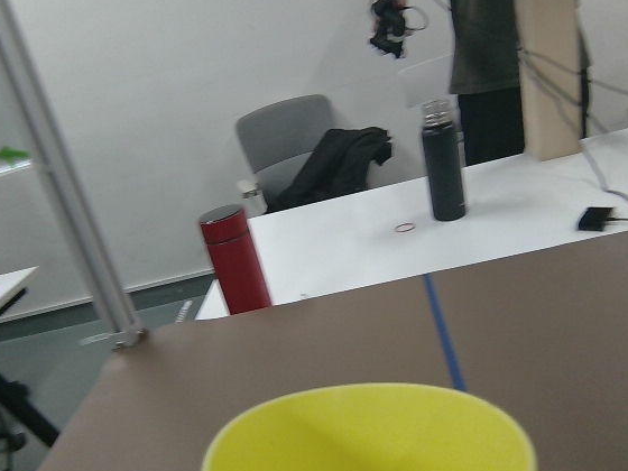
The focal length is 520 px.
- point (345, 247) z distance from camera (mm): 996
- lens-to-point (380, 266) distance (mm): 892
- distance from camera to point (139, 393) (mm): 565
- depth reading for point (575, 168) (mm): 1044
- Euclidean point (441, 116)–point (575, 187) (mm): 293
